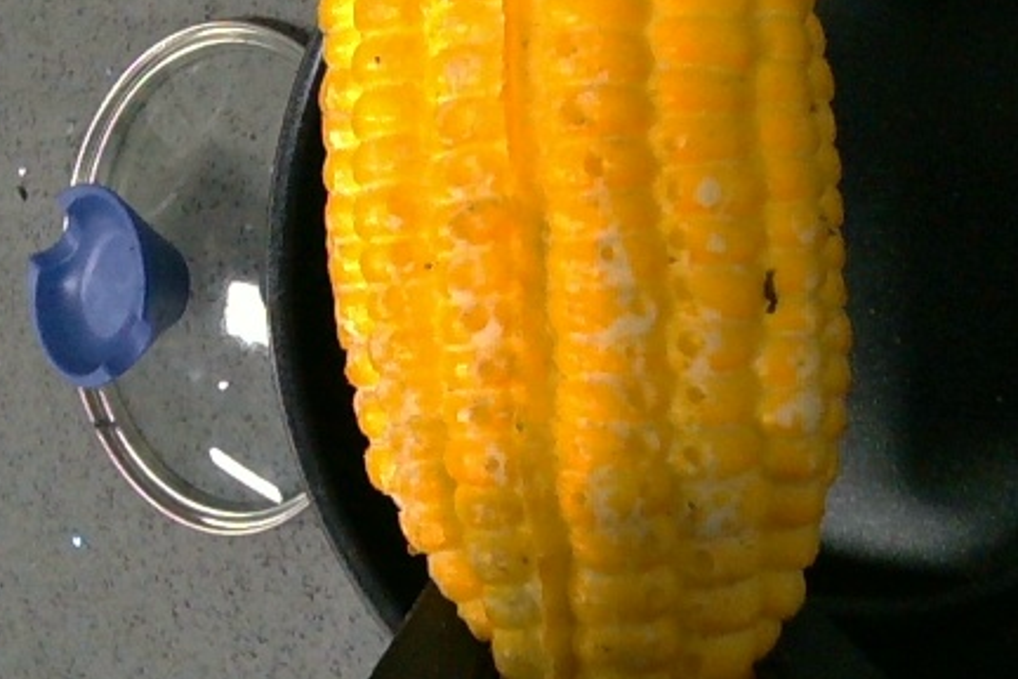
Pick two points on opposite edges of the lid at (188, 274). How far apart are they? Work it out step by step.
True size ~ 16.6 cm
Edges: (188, 29), (190, 524)
Size in pixels = sqrt((190 - 188)**2 + (524 - 29)**2) = 495 px
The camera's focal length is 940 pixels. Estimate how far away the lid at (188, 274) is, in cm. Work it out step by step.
Depth = focal length * true size / size in pixels = 940 * 16.6 / 495 = 31.5 cm
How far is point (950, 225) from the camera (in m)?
0.192
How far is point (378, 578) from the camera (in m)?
0.185
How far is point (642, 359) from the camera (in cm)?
7.0
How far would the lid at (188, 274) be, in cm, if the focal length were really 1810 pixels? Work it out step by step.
Depth = focal length * true size / size in pixels = 1810 * 16.6 / 495 = 60.7 cm
